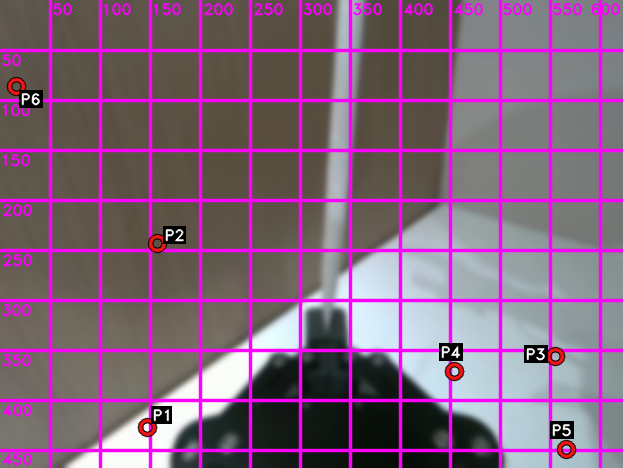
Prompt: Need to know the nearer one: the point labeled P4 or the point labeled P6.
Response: the point labeled P6

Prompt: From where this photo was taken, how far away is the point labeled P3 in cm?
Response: approx. 42.5 centimeters

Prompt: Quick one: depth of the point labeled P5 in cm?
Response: approx. 33.3 centimeters

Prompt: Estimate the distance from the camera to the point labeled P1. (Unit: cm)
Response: approx. 37.7 centimeters

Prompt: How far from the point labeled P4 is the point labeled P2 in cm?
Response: approx. 33.4 centimeters

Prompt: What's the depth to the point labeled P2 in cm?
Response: approx. 34.6 centimeters

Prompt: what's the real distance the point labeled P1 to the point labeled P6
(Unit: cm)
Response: approx. 31.6 centimeters

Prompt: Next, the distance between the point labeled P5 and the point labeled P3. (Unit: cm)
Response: approx. 11.7 centimeters

